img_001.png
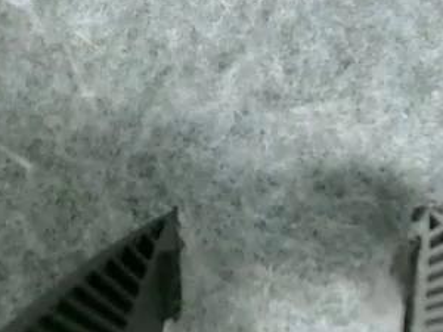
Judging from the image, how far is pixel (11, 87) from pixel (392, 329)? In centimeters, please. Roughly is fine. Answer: 10 centimeters.
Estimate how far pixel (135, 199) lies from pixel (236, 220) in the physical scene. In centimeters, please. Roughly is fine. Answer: 2 centimeters.
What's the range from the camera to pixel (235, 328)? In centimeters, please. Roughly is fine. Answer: 15 centimeters.
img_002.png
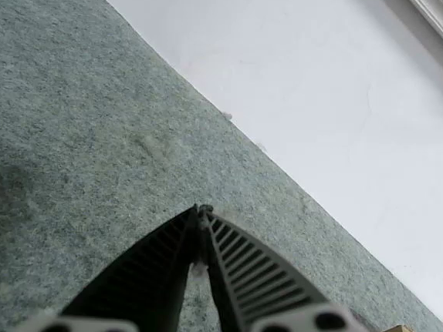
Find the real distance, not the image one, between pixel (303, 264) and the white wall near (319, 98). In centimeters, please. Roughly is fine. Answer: 20 centimeters.
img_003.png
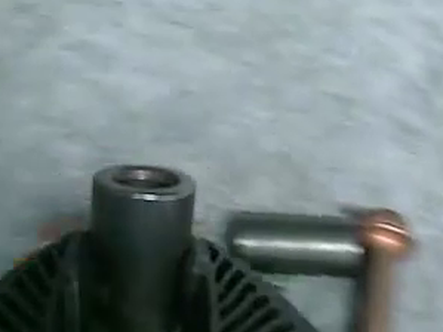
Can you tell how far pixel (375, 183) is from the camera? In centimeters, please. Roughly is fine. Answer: 23 centimeters.
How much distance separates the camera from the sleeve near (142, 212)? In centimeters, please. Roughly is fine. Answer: 12 centimeters.
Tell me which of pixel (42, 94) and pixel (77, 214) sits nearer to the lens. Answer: Pixel (77, 214).
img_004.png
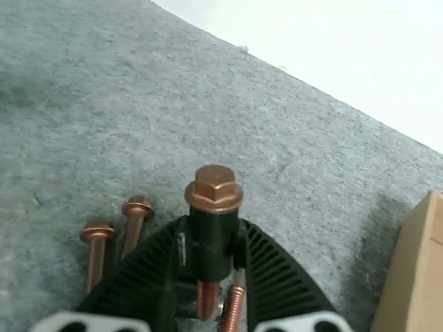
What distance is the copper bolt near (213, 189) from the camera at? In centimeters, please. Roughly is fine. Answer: 11 centimeters.
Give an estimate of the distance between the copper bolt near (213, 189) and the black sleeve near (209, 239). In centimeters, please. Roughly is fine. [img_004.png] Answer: 2 centimeters.
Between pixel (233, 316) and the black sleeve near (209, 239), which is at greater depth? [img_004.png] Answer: Pixel (233, 316).
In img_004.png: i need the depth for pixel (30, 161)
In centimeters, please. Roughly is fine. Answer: 21 centimeters.
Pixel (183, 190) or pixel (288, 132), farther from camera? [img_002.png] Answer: Pixel (288, 132).
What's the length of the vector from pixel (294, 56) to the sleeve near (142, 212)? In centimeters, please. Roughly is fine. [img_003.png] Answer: 16 centimeters.
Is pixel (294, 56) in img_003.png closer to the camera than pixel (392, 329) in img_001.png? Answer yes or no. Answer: No.
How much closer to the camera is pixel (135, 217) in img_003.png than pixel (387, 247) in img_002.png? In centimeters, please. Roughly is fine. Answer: 39 centimeters.
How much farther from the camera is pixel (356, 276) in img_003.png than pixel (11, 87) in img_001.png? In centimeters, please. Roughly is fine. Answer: 5 centimeters.
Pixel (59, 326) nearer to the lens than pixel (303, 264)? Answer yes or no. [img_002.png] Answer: Yes.
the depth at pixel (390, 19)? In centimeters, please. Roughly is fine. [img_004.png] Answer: 35 centimeters.
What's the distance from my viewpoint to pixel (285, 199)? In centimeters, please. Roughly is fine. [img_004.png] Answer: 25 centimeters.
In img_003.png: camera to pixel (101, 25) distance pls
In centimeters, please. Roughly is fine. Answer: 26 centimeters.
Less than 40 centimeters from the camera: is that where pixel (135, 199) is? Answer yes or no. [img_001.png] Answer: Yes.
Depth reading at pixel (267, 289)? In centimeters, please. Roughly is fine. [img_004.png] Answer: 9 centimeters.
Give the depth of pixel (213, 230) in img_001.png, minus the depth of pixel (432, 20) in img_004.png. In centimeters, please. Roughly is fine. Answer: -18 centimeters.
